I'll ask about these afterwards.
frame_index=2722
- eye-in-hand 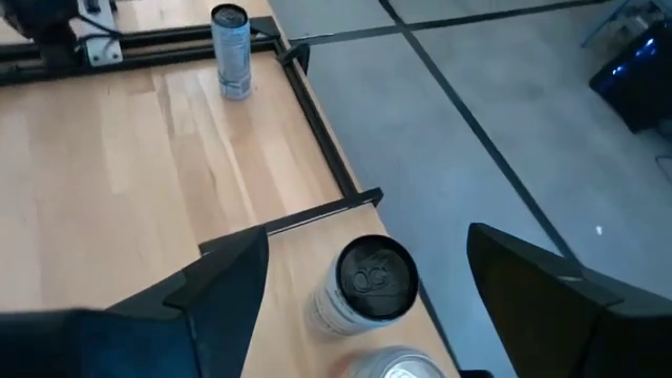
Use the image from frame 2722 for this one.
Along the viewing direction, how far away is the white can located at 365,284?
Roughly 8.3 inches.
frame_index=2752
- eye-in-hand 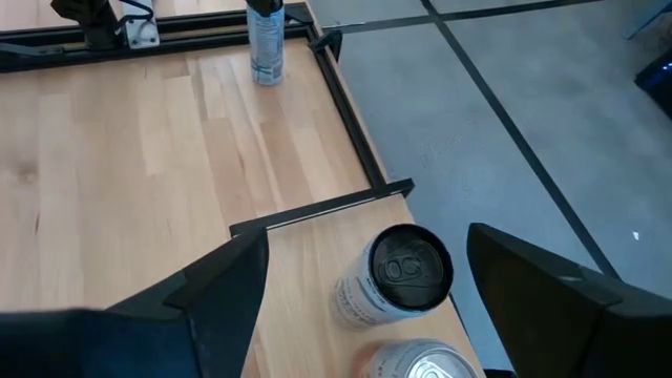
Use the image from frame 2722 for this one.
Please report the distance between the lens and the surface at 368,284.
Roughly 8.3 inches from the viewpoint.
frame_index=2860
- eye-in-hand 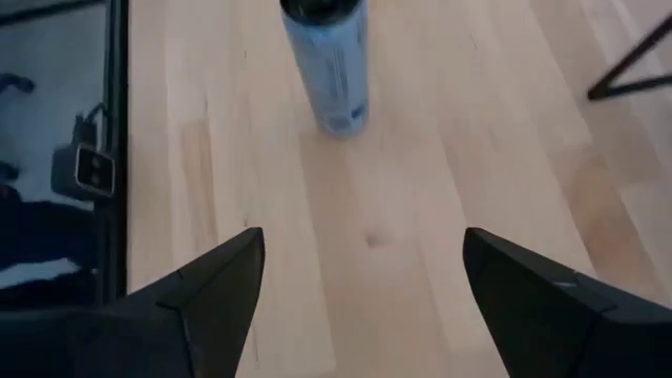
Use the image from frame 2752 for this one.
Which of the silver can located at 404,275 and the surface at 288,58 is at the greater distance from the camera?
The surface at 288,58 lies farther out.
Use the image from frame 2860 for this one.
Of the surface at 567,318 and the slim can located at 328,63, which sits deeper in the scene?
The slim can located at 328,63 is deeper.
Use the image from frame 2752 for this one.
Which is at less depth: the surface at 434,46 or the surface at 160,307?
That's the surface at 160,307.
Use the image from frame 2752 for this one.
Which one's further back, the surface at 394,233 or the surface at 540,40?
The surface at 540,40.
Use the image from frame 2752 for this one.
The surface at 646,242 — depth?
Around 63.9 inches.
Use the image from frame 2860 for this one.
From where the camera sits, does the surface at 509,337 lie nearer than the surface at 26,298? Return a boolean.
true
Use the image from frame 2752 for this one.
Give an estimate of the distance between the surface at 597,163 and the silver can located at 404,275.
The distance is about 82.6 inches.
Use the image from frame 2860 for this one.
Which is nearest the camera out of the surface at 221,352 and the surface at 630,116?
It's the surface at 221,352.
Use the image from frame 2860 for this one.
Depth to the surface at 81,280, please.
Its depth is about 13.1 inches.
